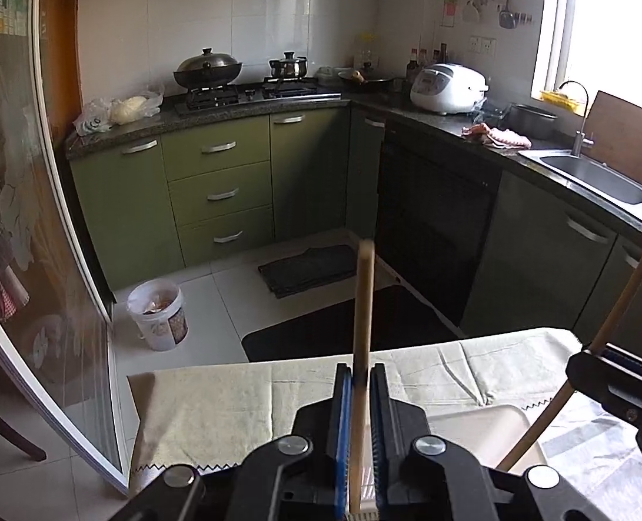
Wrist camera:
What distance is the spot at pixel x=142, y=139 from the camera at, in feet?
About 4.2 ft from the camera.
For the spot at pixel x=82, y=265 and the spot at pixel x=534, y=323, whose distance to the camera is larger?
the spot at pixel x=82, y=265
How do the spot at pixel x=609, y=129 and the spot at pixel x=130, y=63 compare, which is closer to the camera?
Going with the spot at pixel x=609, y=129.
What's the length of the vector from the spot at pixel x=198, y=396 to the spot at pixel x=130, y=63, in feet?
Just about 5.9 ft.
